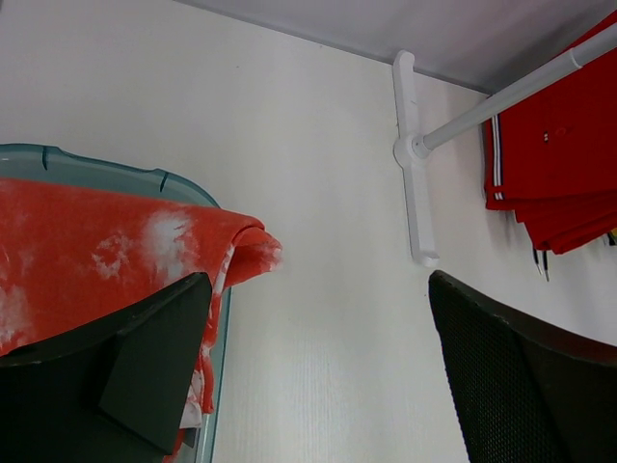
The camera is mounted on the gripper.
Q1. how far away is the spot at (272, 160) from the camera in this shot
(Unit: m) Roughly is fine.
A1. Estimated at 0.50 meters.

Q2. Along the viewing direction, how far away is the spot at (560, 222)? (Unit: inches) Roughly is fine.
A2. The spot at (560, 222) sits about 22 inches away.

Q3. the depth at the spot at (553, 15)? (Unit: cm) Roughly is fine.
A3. It's roughly 60 centimeters from the lens.

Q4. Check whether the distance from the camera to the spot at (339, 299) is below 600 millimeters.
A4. yes

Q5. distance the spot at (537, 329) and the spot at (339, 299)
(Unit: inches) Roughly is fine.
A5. Close to 16 inches.

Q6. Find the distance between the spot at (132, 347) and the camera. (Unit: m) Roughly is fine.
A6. Looks like 0.09 meters.

